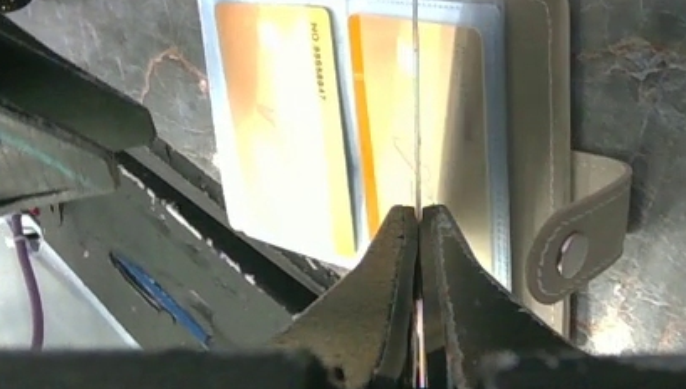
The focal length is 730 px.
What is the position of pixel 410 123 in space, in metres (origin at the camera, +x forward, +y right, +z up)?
(0.204, 0.019, 0.020)

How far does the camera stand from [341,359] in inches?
3.00

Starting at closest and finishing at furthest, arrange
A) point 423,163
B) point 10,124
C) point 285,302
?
point 423,163
point 10,124
point 285,302

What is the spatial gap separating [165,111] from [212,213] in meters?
0.052

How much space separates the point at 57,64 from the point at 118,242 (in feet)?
0.625

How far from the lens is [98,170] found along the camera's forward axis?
234 mm

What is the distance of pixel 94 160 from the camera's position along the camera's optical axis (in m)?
0.232

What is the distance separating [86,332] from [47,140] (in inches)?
12.98

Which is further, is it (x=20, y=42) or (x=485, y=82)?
(x=20, y=42)

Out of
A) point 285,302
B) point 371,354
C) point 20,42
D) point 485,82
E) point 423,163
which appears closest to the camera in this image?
point 371,354

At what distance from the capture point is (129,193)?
0.401 m

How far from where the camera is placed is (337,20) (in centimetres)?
21.5

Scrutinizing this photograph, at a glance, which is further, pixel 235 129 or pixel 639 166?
pixel 235 129

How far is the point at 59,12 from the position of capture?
1.335 ft

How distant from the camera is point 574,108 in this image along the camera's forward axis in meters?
0.173

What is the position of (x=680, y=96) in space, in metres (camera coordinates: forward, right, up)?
(0.151, 0.074, 0.022)

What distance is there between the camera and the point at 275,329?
32.6 cm

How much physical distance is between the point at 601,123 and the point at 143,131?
0.164 m

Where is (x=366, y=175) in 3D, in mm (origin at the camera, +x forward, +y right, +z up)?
(228, 8, 6)

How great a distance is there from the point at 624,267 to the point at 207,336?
0.823ft

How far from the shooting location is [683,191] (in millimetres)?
158

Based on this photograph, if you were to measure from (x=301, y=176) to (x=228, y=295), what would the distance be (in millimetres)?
117
